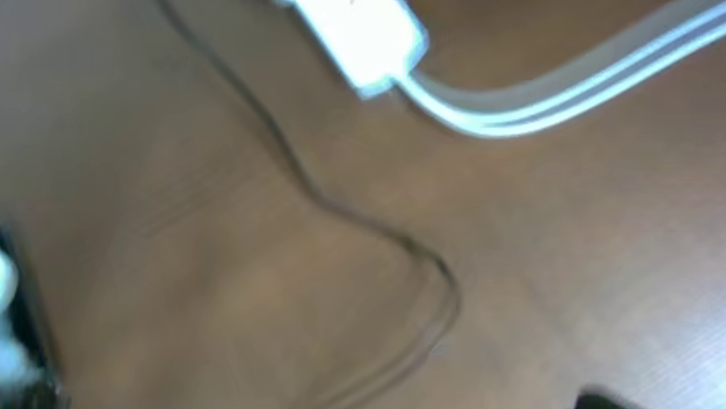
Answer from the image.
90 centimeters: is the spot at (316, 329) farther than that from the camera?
No.
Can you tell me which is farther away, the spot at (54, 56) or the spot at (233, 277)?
The spot at (54, 56) is deeper.
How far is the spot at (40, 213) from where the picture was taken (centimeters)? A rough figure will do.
Around 44 centimeters.
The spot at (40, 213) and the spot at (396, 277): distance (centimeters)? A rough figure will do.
They're about 32 centimeters apart.
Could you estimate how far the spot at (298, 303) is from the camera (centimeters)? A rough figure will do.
It's 38 centimeters away.
